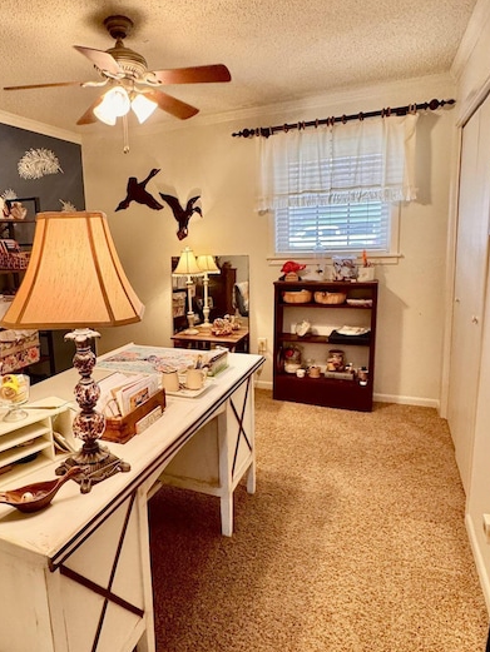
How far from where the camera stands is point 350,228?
11.9ft

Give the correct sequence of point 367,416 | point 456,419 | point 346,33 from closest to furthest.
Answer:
point 346,33 < point 456,419 < point 367,416

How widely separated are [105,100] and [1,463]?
1755 millimetres

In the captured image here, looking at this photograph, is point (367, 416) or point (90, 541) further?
point (367, 416)

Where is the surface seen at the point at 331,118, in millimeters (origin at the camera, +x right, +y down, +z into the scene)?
(640, -1608, 3394)

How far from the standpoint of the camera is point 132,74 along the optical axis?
2005 mm

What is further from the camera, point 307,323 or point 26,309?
point 307,323

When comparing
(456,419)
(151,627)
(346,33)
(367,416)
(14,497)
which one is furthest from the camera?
(367,416)

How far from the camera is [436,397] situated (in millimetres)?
3654

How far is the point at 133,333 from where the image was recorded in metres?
4.57

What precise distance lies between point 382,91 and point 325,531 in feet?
10.0

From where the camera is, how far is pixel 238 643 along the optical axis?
62.0 inches

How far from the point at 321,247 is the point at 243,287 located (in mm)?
757

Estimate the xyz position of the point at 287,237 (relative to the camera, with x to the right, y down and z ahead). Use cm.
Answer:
(34, -78, 379)

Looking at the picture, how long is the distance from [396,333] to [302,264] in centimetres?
92

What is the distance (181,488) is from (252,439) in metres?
0.46

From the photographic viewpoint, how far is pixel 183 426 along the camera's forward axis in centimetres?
148

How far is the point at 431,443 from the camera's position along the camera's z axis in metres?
3.09

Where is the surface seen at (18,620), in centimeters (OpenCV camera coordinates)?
(-54, 70, 99)

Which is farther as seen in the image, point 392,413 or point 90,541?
point 392,413

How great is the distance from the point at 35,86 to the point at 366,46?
76.3 inches

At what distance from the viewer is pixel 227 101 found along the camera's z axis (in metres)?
3.49

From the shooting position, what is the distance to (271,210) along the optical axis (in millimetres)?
3764
